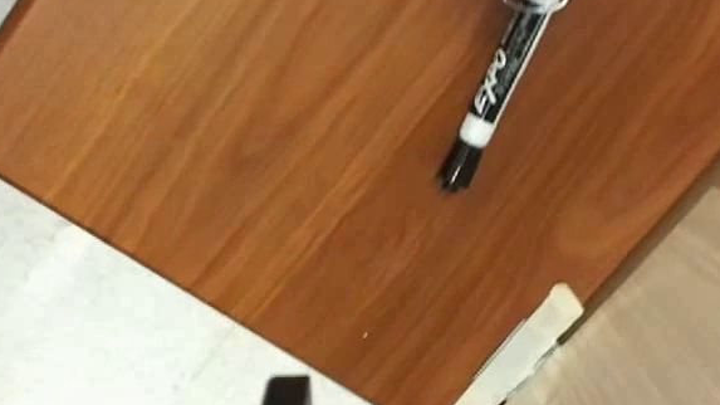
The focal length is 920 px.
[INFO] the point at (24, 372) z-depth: 130.5 centimetres
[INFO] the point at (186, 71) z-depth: 46.7 centimetres
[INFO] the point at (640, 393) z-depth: 46.3 centimetres
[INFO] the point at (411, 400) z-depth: 53.9 centimetres
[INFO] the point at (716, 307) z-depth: 45.4 centimetres
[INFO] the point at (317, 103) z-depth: 47.8 centimetres
